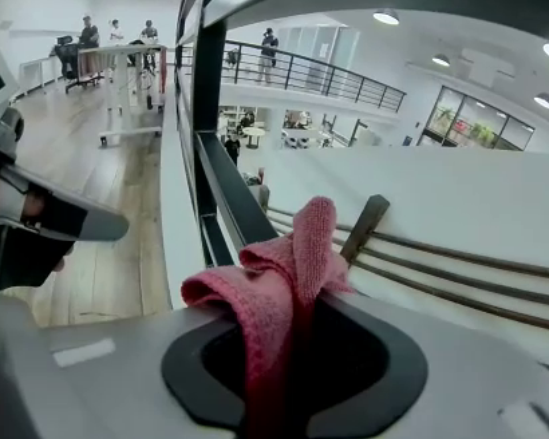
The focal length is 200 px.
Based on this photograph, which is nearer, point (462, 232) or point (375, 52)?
point (462, 232)

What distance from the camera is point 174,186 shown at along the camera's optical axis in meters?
0.948

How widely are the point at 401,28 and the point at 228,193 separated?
6.376m

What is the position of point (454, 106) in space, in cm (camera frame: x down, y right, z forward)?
(-330.0, 535.4, 401.6)

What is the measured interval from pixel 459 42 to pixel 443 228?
17.318 feet

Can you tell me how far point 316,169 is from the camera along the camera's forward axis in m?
2.138

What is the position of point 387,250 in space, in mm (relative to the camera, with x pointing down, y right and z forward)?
(273, 897, 1467)

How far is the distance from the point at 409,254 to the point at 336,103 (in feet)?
14.585

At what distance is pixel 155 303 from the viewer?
61.3cm

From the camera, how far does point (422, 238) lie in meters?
1.190

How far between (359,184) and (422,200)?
583mm

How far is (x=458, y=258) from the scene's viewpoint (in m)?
0.949

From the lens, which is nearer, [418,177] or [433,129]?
[418,177]

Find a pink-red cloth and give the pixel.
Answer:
(279, 275)

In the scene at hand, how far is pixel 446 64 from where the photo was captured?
2931mm

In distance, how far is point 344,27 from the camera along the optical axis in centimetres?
367.6

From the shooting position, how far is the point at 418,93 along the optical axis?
15.435 ft

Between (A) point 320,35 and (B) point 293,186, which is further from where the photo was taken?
(A) point 320,35
